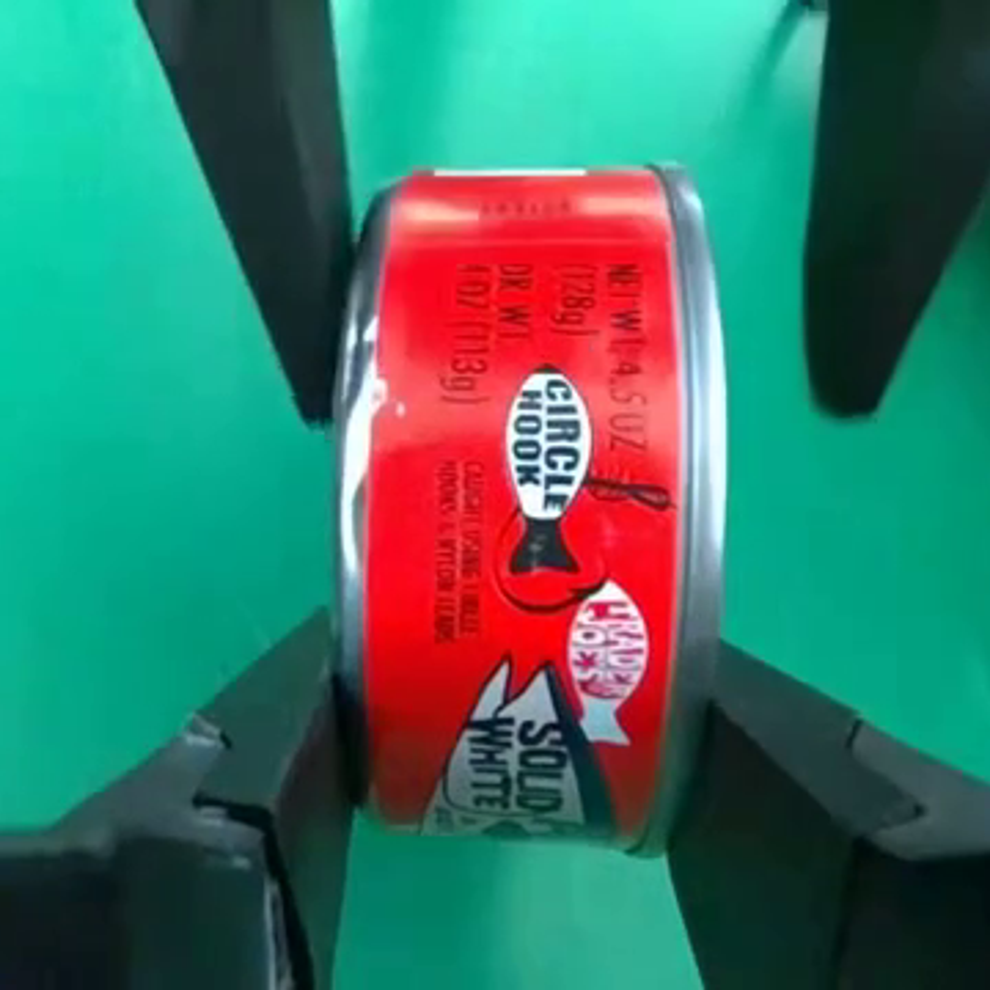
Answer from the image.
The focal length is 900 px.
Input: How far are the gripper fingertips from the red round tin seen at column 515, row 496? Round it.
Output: I'd put it at 0.04 m.
